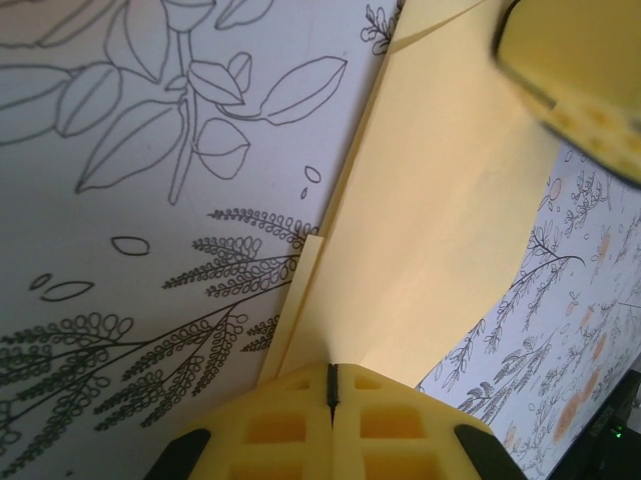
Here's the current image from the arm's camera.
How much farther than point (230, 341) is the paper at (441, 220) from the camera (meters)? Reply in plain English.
Close to 0.032 m.
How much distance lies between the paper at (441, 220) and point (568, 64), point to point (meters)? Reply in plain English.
approx 0.046 m
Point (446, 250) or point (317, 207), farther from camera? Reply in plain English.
Point (446, 250) is the farther one.
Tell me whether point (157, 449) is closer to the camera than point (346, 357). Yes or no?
Yes.
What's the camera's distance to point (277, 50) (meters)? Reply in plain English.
Point (277, 50) sits about 0.064 m away.
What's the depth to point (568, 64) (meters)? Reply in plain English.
Estimated at 0.086 m.
